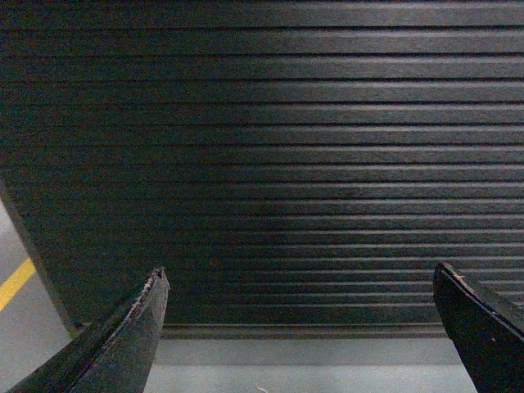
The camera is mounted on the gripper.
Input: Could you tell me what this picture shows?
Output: A dark surface with horizontal ridges fills most of the view, above a grey floor, with two black gripper fingers at the lower corners.
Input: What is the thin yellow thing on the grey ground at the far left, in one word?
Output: Stripe
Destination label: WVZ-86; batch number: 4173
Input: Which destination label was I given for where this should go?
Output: The destination label is WVZ-86.
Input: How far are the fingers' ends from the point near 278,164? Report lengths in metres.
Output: Distance from the fingertips to the point near 278,164: 0.288 m.
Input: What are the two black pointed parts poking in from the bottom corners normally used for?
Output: Gripping and picking up objects
